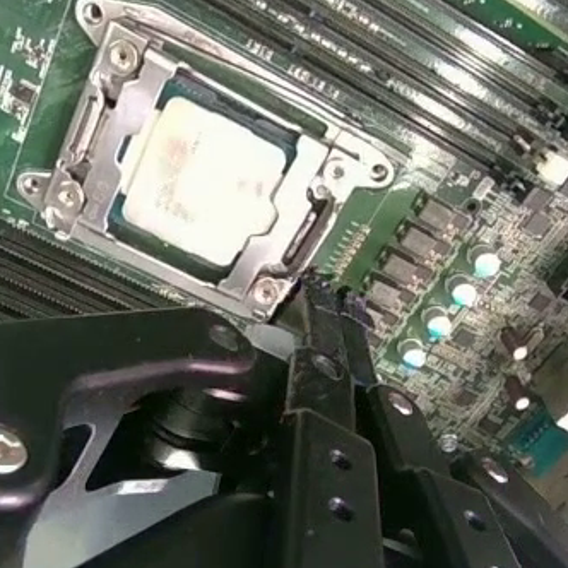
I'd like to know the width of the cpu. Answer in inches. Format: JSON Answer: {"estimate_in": 1.8}
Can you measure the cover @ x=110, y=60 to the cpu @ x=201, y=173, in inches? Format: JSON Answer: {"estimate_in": 1.6}
